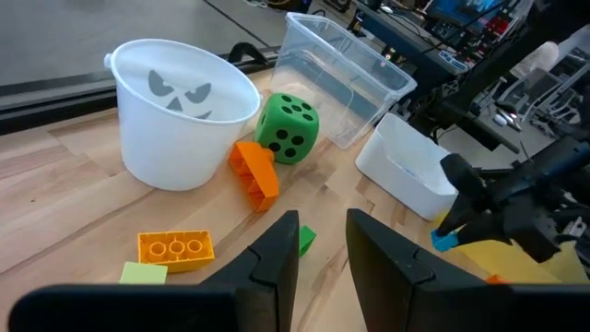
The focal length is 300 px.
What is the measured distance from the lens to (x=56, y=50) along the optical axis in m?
1.815

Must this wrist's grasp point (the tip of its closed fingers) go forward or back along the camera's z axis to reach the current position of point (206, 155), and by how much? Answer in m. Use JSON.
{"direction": "forward", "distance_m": 0.204}

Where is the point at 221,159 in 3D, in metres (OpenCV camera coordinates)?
(-0.088, -0.011, 0.349)

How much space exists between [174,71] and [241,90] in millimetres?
84

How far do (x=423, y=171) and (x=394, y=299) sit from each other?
597 millimetres

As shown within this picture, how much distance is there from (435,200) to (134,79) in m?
0.478

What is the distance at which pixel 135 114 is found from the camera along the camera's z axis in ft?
0.889

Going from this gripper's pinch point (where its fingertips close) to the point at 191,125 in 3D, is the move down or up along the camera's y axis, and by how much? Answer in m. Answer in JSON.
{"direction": "up", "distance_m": 0.058}

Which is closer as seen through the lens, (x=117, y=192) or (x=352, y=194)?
(x=117, y=192)

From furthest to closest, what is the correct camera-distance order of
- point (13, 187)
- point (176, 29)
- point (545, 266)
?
point (176, 29), point (545, 266), point (13, 187)

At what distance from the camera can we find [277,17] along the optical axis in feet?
13.717

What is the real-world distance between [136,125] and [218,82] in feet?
0.428

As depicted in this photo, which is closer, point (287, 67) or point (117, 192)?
point (117, 192)

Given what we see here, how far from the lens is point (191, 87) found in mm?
381

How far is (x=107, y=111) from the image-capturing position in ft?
1.251

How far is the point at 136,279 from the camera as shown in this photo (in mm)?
231

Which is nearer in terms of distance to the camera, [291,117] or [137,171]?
[137,171]

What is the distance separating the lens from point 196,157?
30.9 centimetres

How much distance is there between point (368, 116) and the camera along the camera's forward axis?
0.529 m

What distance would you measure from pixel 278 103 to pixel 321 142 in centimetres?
16.1

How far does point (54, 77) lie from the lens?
1620 mm

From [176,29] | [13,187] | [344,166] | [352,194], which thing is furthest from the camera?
[176,29]

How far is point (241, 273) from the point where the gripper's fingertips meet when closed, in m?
0.052

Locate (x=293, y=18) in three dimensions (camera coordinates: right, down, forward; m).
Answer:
(-0.007, -0.262, 0.519)

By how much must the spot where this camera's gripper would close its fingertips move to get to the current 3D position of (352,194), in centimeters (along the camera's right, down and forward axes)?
(8.1, 2.3, 38.6)

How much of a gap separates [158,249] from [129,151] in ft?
0.369

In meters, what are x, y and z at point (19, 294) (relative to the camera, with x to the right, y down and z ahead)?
(-0.205, 0.093, 0.219)
